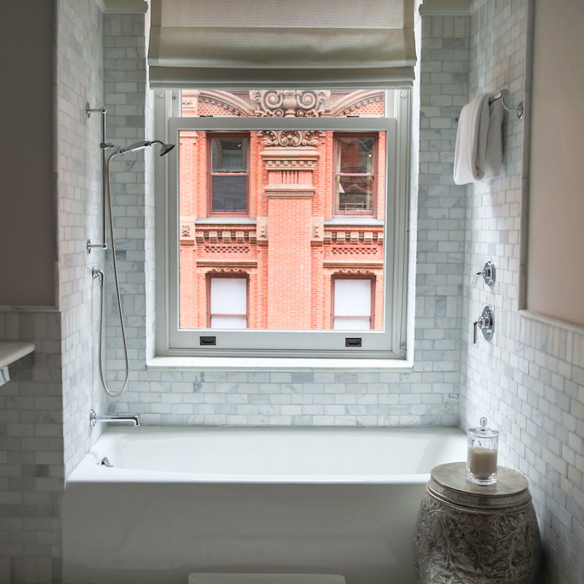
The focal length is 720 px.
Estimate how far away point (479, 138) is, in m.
3.00
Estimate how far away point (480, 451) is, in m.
2.60
